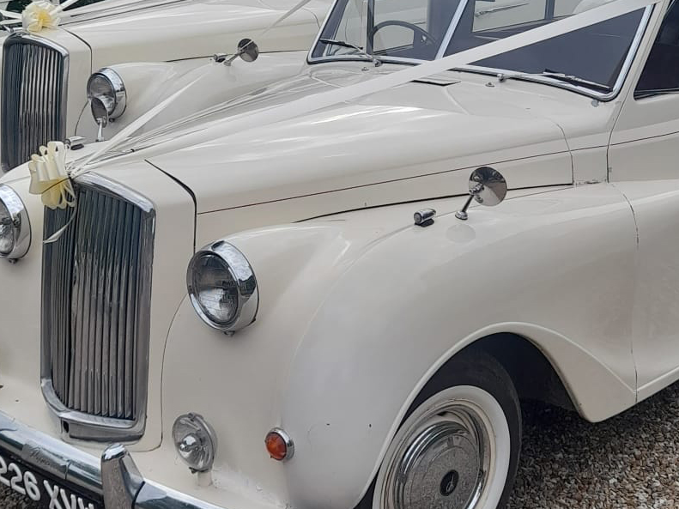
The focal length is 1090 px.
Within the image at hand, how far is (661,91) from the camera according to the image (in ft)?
12.1

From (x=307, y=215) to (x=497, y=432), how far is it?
83cm

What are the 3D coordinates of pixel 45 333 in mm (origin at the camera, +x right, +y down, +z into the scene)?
(-855, 229, 3215)

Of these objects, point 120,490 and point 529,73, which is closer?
point 120,490

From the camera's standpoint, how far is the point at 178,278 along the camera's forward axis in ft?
9.55

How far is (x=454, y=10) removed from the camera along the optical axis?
3.97m

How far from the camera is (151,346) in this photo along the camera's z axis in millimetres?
2916

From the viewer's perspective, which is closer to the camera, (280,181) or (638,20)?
(280,181)

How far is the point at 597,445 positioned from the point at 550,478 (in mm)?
300

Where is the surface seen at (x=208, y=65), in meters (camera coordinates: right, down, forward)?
(-0.67, -0.96, 5.54)

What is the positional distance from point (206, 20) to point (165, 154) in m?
2.95

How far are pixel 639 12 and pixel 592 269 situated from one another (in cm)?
101

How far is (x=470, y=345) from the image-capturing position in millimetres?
3010

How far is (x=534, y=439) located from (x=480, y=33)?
4.80 feet

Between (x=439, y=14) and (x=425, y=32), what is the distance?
83 mm

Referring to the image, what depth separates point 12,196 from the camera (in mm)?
3341

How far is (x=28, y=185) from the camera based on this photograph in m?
3.49

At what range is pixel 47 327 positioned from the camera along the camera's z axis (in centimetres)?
321

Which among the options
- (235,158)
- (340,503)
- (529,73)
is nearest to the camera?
(340,503)

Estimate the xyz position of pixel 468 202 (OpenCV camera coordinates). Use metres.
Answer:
(0.35, -0.14, 2.99)

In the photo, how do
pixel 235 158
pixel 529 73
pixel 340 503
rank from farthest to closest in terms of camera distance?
pixel 529 73
pixel 235 158
pixel 340 503

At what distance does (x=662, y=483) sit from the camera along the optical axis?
3630 millimetres

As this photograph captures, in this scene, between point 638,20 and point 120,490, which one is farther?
point 638,20
